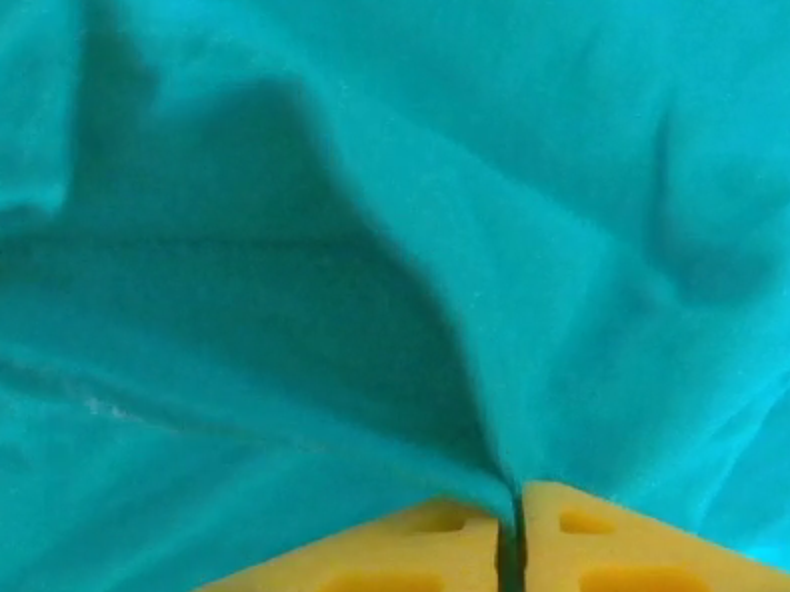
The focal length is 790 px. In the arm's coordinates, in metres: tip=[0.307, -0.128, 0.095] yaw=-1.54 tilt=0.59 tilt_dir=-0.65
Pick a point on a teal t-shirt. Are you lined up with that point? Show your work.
Teal t-shirt: at (689, 153)
Spot straight below the gripper: (392, 421)
Gap right in the image ≈ 0.075 m
Gap up in the image ≈ 0.054 m
Image right, in the arm's axes = (cos(yaw), sin(yaw)) = (cos(-1.54), sin(-1.54)) = (0.031, -1.000)
Image up, in the arm's axes = (-sin(yaw), cos(yaw)) = (1.000, 0.031)
Move = gap right · image right + gap up · image up = 0.075 · (0.031, -1.000) + 0.054 · (1.000, 0.031) = (0.056, -0.073) m
New position = tip + move = (0.307, -0.128) + (0.056, -0.073) = (0.363, -0.201) m
Length of the move = √(0.056² + (-0.073)²) = 0.092 m
Lined up (within 0.02 m)? 0.092 ≥ 0.02, so no
